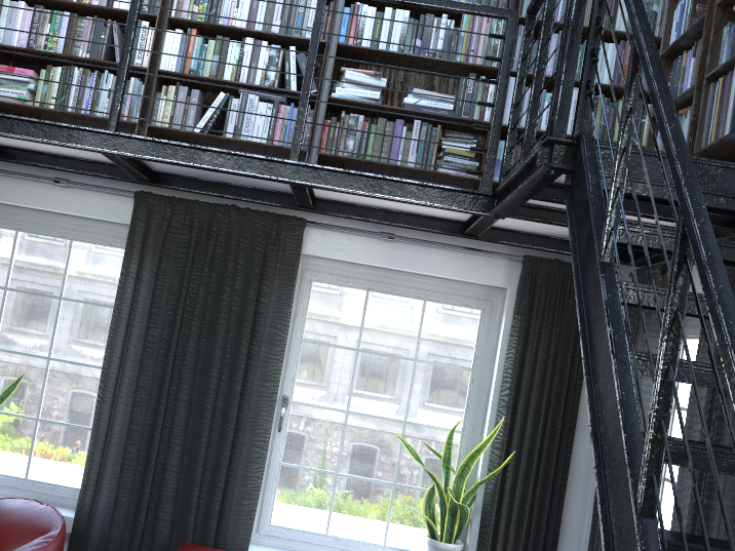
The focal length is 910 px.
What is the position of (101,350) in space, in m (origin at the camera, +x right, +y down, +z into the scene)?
(-1.49, 0.42, 5.00)

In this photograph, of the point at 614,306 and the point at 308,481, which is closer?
the point at 614,306

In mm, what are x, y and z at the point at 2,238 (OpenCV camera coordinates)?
(-2065, -209, 5034)

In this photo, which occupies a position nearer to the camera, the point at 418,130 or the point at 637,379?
the point at 637,379

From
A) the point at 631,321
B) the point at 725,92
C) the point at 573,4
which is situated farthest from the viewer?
the point at 631,321

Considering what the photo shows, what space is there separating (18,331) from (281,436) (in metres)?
1.59

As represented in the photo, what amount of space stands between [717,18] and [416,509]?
2872 mm

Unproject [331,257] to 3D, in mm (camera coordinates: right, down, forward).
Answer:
(-198, -100, 4913)

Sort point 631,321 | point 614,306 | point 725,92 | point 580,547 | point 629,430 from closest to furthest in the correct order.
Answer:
point 629,430 < point 614,306 < point 725,92 < point 631,321 < point 580,547

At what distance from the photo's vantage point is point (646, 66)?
7.21 ft

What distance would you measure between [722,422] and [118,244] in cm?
323

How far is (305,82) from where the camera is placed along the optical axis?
4.03m

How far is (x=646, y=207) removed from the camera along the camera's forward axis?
3478 millimetres

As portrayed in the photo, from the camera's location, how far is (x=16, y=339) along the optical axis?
500cm

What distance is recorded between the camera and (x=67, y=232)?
16.5 ft

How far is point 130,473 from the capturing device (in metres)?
4.71

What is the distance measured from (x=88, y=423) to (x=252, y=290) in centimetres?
121

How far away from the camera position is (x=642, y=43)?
89.3 inches

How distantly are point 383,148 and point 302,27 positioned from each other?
0.77m

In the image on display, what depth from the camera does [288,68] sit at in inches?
185

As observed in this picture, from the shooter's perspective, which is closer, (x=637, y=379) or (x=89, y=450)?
(x=637, y=379)

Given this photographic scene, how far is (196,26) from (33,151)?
3.68ft

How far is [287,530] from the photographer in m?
4.93
